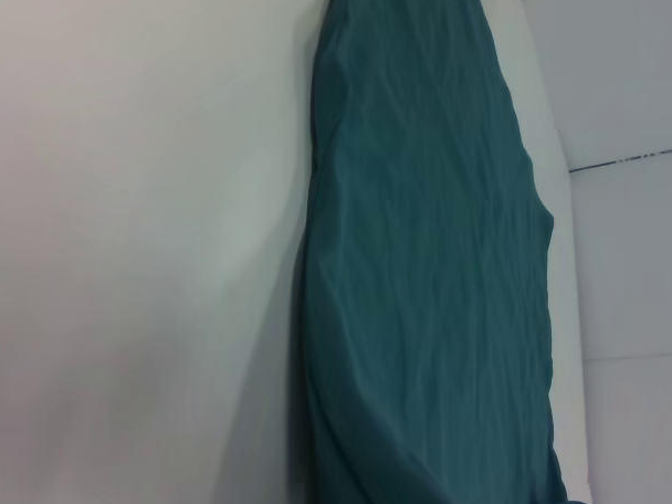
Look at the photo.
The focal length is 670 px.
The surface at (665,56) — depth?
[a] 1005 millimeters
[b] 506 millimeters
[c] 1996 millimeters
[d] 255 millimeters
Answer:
[a]
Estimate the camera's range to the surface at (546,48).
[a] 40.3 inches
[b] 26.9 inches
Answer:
[a]
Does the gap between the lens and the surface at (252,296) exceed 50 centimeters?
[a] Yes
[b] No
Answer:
[b]
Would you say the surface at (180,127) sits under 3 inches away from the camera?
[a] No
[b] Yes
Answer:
[a]
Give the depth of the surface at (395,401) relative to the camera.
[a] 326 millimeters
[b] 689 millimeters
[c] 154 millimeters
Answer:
[a]
